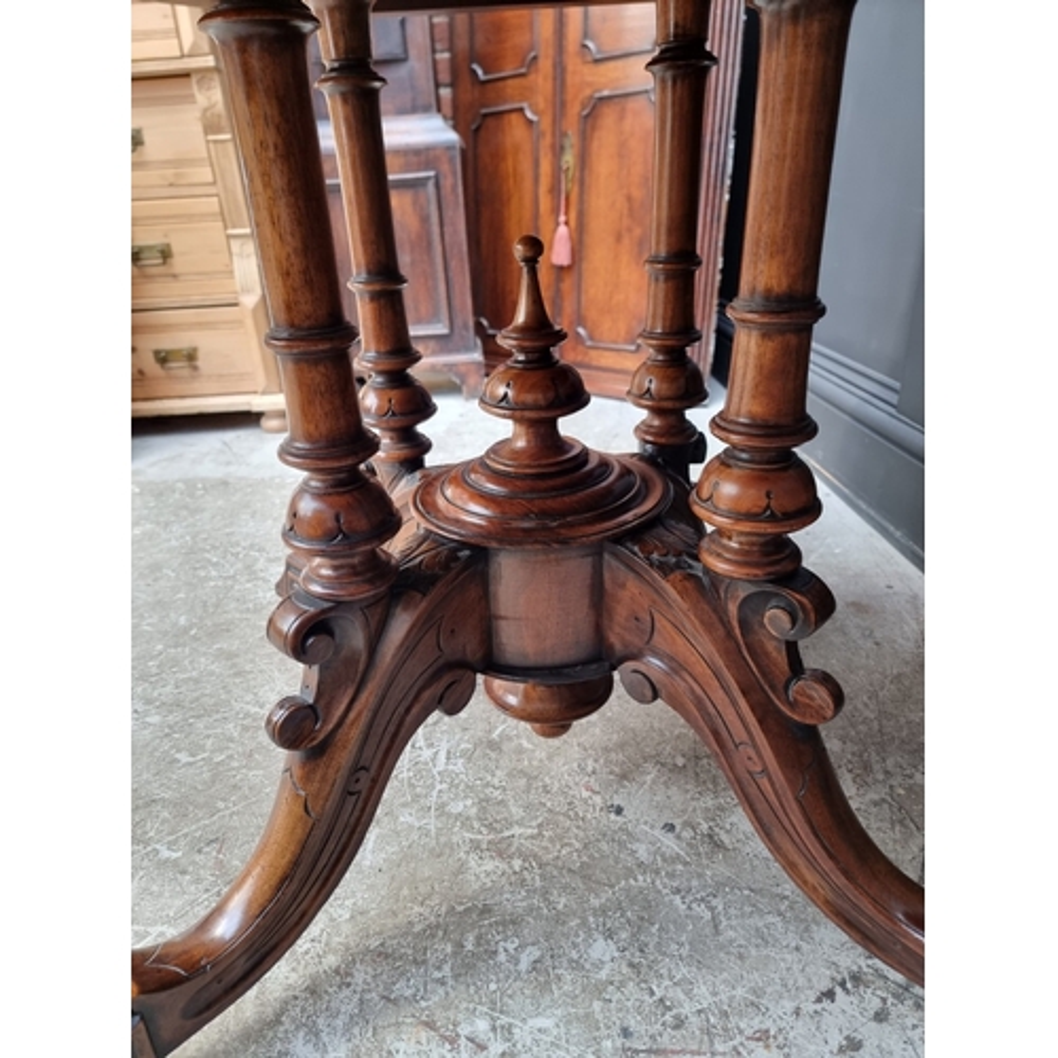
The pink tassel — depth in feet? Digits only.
6.6
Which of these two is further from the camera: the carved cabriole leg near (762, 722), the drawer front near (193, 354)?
drawer front
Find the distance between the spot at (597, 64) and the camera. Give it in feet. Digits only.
6.2
